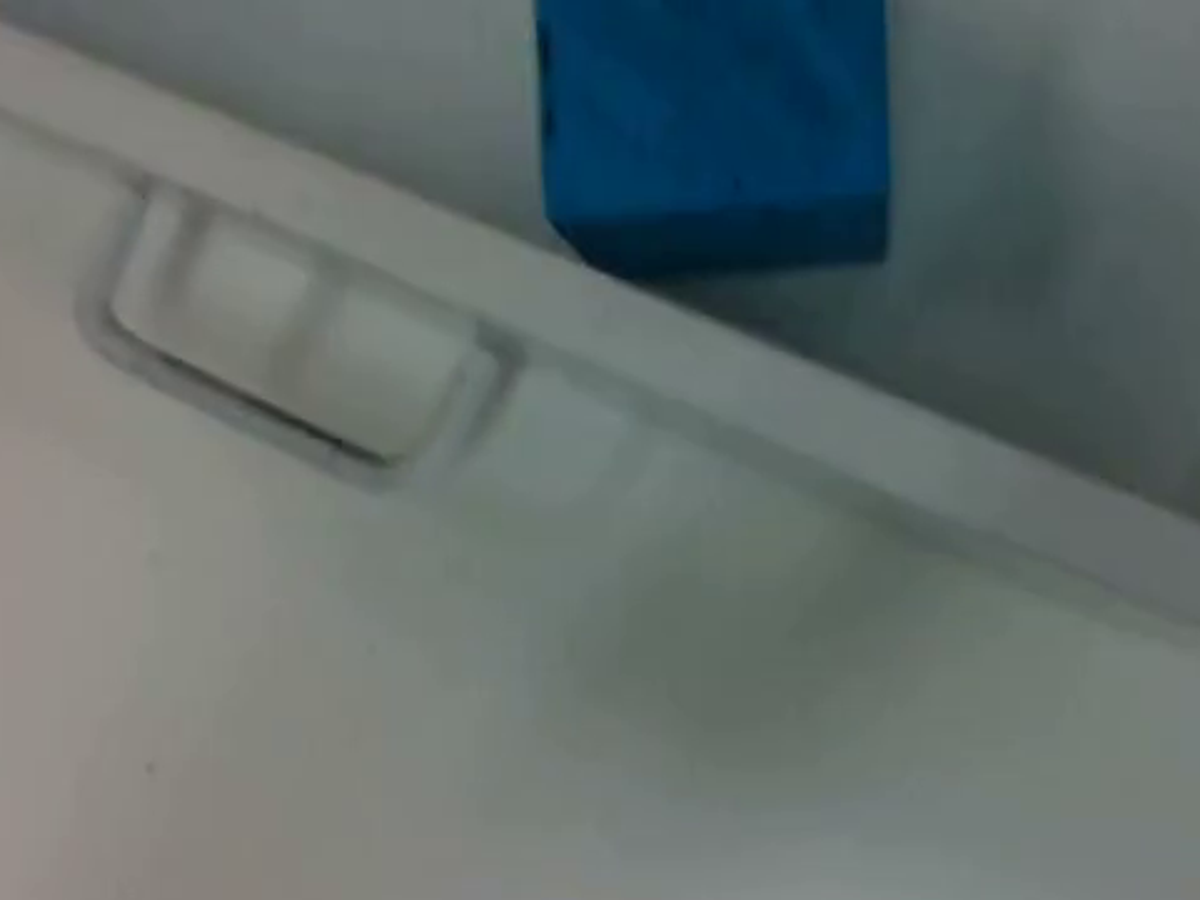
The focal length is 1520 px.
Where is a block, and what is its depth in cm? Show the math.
Position in the image: (717, 123)
Endpoints: (540, 142), (889, 142)
Span in the image = 889 - 540 = 349 px
Actual span: about 4.9 cm
Depth = focal length * actual span / span in the image = 1520 * 4.9 / 349 = 21.3 cm
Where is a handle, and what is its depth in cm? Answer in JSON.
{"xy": [290, 350], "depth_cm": 27.4}
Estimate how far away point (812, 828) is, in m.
0.259
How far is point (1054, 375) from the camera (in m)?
0.264
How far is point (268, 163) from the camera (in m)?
0.210
